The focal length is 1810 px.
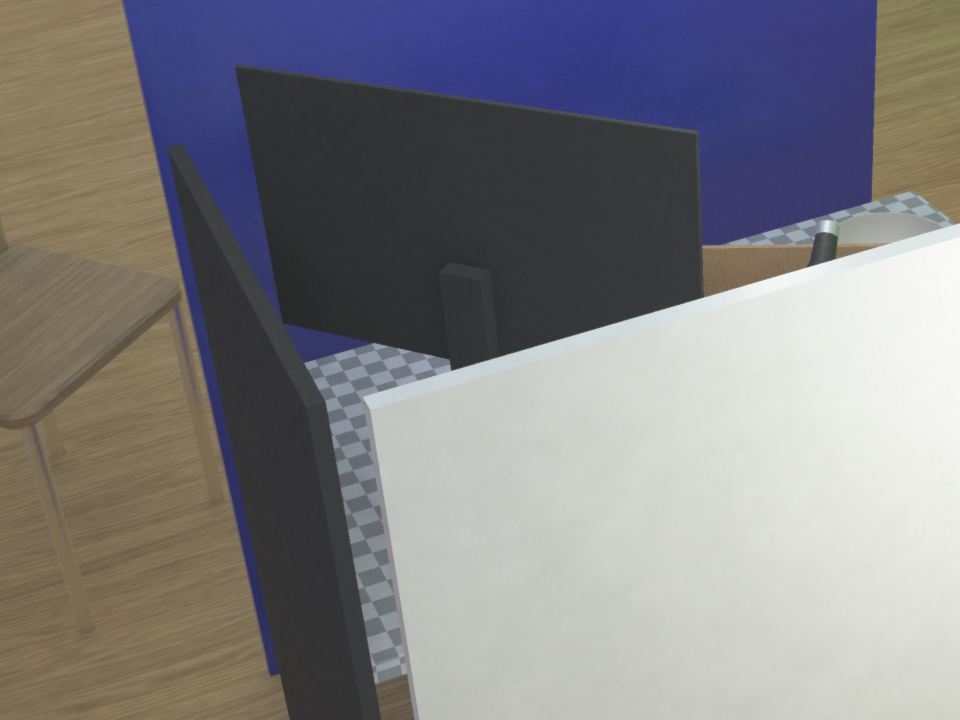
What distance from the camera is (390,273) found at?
2187mm

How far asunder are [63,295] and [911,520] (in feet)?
5.861

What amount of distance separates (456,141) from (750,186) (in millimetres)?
876

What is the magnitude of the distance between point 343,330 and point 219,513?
111.6 centimetres

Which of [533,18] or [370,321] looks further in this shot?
[533,18]

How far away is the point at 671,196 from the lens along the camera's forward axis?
1931 mm

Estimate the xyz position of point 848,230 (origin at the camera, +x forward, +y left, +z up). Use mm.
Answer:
(2565, -522, 183)

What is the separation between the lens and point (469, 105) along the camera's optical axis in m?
1.993

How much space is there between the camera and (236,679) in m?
2.937

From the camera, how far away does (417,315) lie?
2204mm

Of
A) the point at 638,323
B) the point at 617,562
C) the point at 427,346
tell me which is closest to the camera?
the point at 638,323

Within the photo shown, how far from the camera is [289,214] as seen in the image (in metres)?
2.215

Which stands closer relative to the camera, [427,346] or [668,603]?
[668,603]

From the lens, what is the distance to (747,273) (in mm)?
2424

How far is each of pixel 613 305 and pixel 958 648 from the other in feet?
1.735

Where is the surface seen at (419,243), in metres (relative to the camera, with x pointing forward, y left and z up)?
(2.139, 0.071, 0.138)

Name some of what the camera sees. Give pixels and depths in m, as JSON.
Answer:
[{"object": "monitor", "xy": [466, 215], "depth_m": 2.081}]

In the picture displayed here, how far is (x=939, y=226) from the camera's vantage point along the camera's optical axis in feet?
8.284
